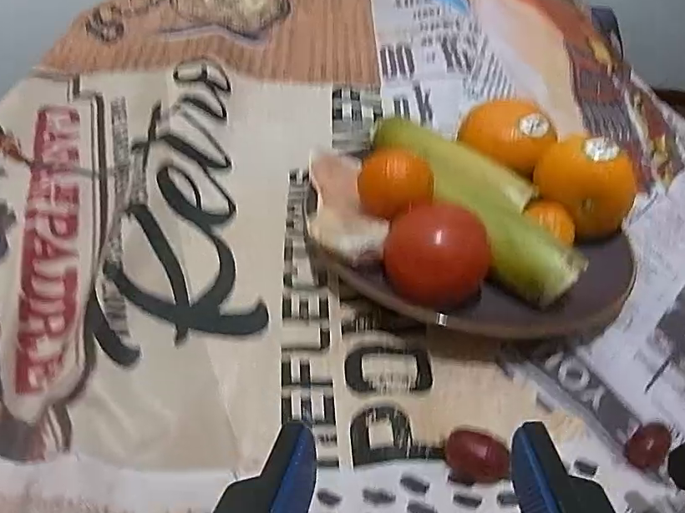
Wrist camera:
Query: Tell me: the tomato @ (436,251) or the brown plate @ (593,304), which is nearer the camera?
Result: tomato
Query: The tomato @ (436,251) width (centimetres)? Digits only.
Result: 4.7
